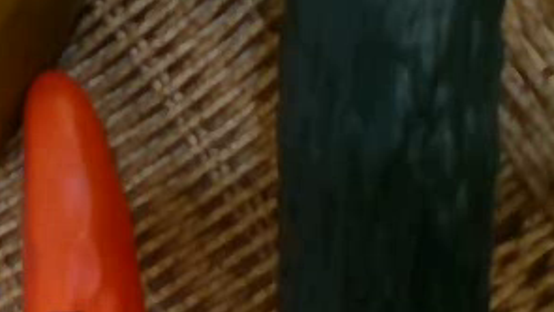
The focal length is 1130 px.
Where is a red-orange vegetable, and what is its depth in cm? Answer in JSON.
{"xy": [77, 237], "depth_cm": 24.6}
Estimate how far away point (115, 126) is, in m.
0.268
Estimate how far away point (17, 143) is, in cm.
26.9
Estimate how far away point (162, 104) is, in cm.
26.5
